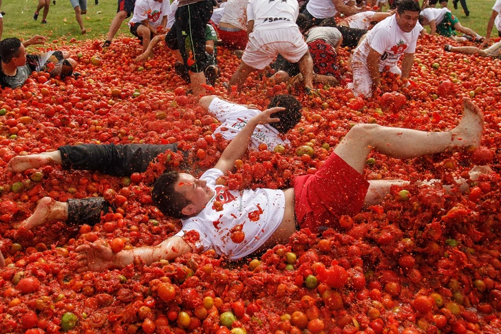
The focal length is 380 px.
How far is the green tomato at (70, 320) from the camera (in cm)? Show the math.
Edge pixels: (67, 311), (67, 331)
True size: about 13.5 cm
Size in the image = 331 - 311 = 20 px
Depth = focal length * true size / size in the image = 380 * 13.5 / 20 = 256.5 cm
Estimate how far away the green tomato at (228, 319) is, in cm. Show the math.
Edge pixels: (219, 319), (236, 319)
True size: about 12.2 cm
Size in the image = 236 - 219 = 17 px
Depth = focal length * true size / size in the image = 380 * 12.2 / 17 = 272.7 cm
